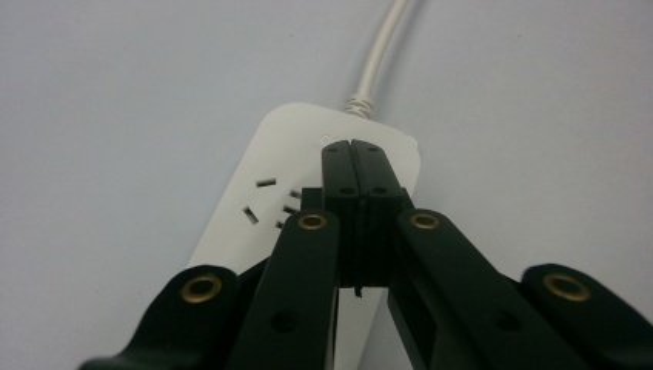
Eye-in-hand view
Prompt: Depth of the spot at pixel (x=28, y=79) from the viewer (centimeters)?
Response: Somewhere near 21.3 centimetres.

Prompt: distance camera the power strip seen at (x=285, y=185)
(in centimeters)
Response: Close to 13.3 centimetres.

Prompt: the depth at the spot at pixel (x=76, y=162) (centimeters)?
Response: Approximately 18.3 centimetres.

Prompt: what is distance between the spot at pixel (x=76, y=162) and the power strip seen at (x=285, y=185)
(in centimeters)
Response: ~13.2 centimetres

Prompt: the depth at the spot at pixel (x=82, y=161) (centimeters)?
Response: The depth is 18.3 centimetres.

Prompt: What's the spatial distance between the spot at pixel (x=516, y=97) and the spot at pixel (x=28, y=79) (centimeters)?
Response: The distance is about 29.4 centimetres.

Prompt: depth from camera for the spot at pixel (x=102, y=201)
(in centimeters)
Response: Around 17.2 centimetres.

